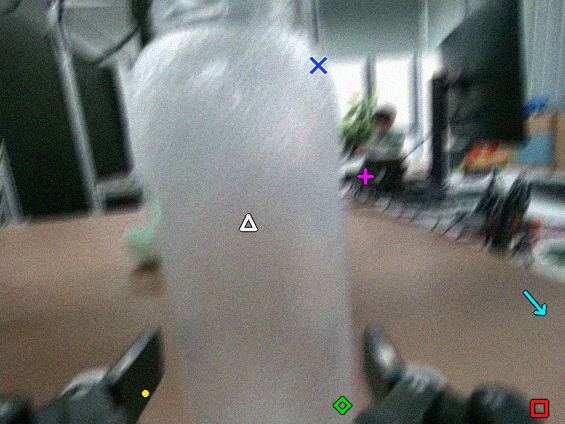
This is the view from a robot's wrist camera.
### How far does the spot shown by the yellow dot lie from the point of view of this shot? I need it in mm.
~123mm

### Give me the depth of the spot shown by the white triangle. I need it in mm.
~121mm

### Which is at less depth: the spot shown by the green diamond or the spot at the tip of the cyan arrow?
the spot shown by the green diamond

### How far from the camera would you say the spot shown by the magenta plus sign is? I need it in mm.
~1169mm

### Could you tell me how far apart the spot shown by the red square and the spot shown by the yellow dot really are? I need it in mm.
~251mm

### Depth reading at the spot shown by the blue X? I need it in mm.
~129mm

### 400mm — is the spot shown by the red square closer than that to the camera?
yes

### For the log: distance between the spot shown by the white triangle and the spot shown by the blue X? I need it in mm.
~65mm

